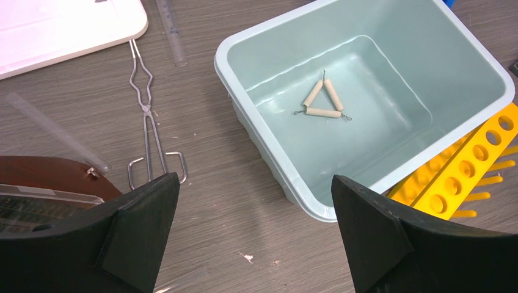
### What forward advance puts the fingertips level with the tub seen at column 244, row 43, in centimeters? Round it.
~18 cm.

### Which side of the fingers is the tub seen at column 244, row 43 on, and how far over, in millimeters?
11 mm to the left.

